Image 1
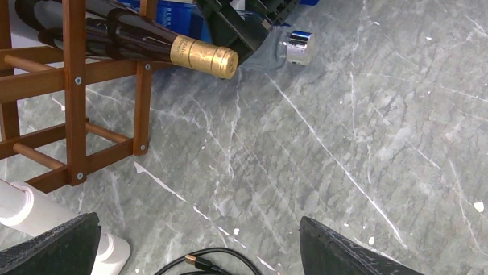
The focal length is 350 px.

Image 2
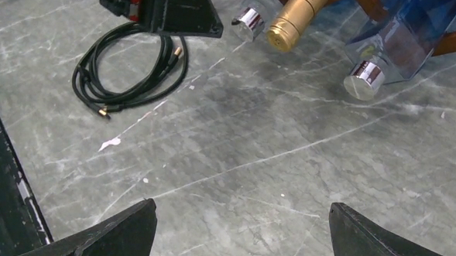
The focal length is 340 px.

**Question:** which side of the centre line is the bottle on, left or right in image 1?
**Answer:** left

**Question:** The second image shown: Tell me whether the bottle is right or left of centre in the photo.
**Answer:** right

